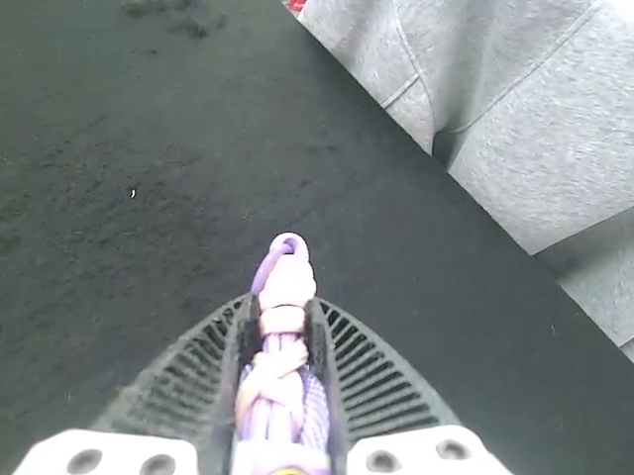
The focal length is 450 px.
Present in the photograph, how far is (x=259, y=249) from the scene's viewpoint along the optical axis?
13.75 inches

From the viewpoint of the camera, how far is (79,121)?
36.9cm

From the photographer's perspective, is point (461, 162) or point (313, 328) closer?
point (313, 328)

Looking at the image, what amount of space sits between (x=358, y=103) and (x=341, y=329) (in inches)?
13.85

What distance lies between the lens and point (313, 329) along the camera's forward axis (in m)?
0.123

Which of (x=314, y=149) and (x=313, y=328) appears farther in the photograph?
(x=314, y=149)

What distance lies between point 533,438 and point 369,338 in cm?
29.1

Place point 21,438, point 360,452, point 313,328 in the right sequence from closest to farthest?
point 360,452 < point 313,328 < point 21,438

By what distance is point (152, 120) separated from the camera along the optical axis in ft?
1.255

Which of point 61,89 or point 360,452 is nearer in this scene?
point 360,452

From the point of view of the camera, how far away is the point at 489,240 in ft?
1.302

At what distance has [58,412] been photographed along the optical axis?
0.278 metres

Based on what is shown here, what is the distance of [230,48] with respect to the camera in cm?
43.6

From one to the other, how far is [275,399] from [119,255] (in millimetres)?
257

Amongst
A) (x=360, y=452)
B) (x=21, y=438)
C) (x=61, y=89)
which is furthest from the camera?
(x=61, y=89)

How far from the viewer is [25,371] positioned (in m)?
0.283

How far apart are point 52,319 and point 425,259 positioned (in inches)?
11.00

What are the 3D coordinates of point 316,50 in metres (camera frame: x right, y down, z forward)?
(0.005, -0.186, 0.459)

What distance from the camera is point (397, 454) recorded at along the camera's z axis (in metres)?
0.076

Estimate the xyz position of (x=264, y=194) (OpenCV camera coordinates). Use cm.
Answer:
(-3.9, -3.2, 37.2)

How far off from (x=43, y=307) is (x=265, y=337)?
0.787 feet

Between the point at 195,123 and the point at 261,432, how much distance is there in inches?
13.17

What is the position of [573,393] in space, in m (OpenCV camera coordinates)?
(0.203, 0.125, 0.350)
